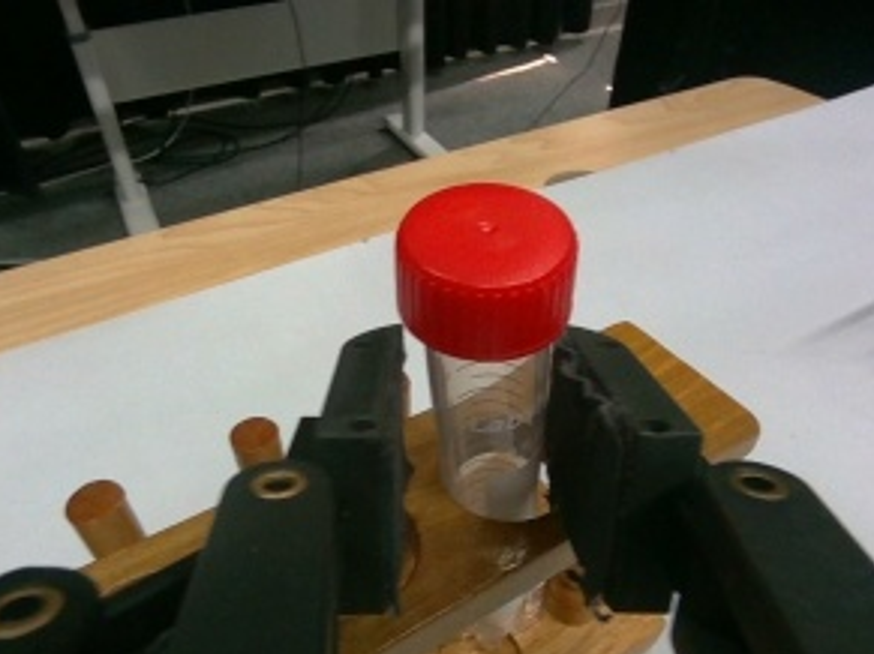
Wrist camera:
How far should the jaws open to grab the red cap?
1.9cm
